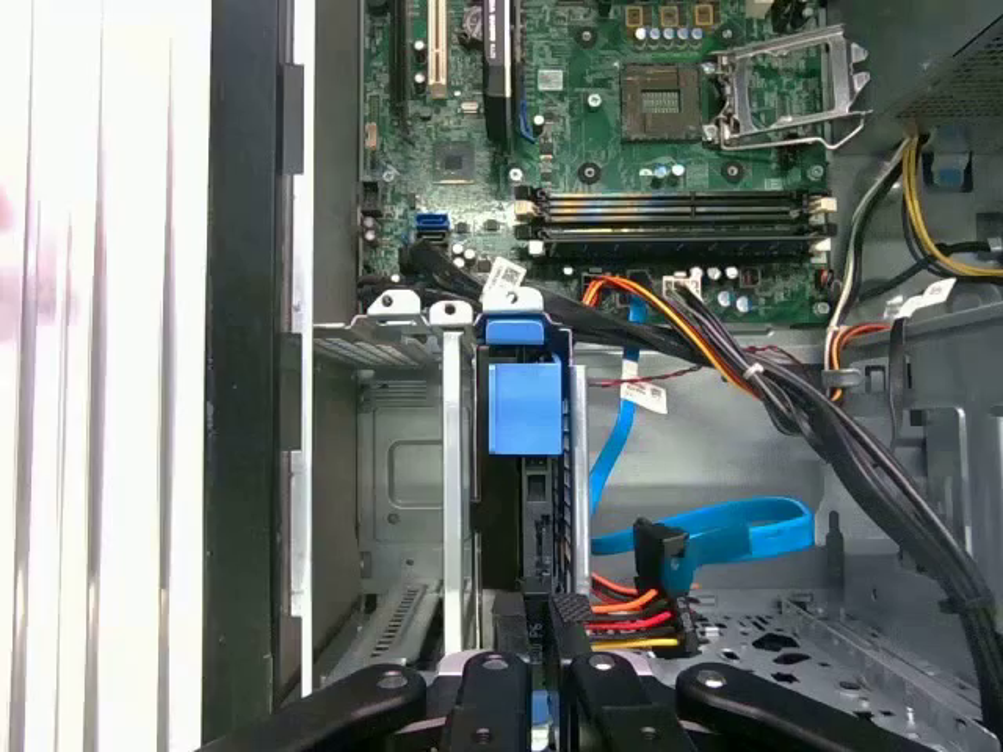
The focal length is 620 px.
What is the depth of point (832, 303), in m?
0.316
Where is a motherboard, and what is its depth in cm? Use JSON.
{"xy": [541, 133], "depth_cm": 32.6}
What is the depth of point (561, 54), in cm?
33.0
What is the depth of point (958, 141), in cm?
32.0
